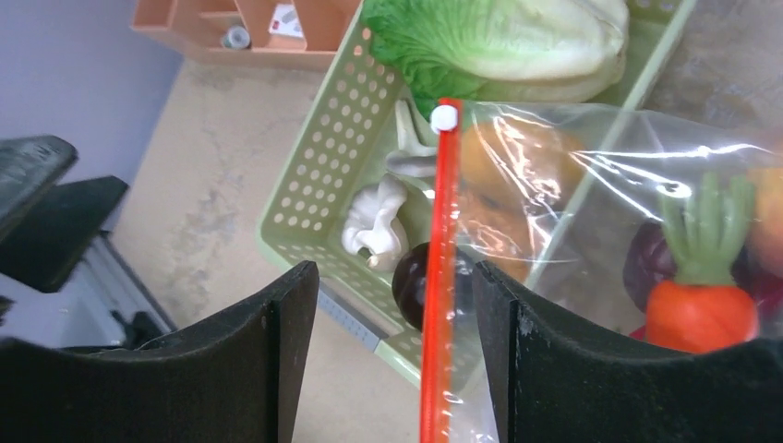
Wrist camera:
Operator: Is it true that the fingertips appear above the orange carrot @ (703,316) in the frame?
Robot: Yes.
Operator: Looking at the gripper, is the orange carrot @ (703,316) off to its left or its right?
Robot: Right.
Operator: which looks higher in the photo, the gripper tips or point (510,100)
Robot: Point (510,100).
